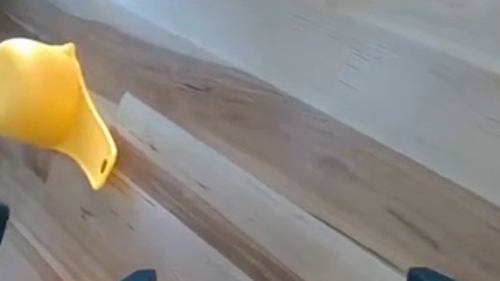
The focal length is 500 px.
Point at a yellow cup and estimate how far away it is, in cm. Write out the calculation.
Position in the image: (34, 100)
Edges: (32, 143), (79, 63)
Apparent size = √((79 − 32)² + (143 − 63)²) = 93 px
True size ≈ 6.2 cm
Distance from the camera = focal length × true size ÷ apparent size = 500 × 6.2 ÷ 93 = 33.3 cm
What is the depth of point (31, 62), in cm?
31.4
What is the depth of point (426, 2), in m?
0.21
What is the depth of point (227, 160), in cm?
26.4
